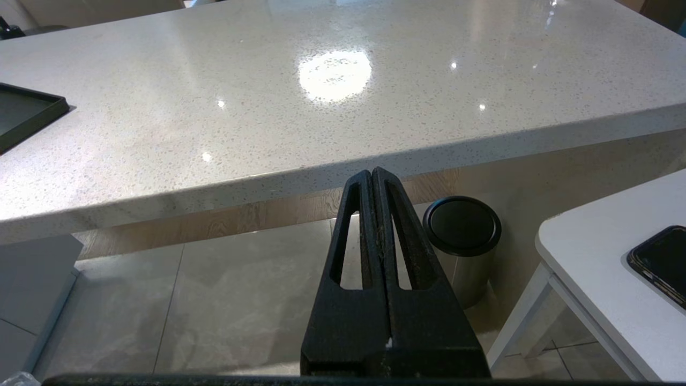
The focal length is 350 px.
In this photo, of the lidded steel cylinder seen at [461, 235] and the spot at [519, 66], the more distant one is the lidded steel cylinder seen at [461, 235].
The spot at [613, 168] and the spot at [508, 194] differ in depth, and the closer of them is the spot at [613, 168].
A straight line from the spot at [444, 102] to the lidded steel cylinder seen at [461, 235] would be 0.559 m long.
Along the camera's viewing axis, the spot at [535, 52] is 0.450 m out.
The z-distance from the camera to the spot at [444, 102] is 0.400 m.
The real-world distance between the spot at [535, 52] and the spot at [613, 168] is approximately 0.247 m.
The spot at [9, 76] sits 0.620 m from the camera.
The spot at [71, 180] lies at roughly 0.392 m from the camera.
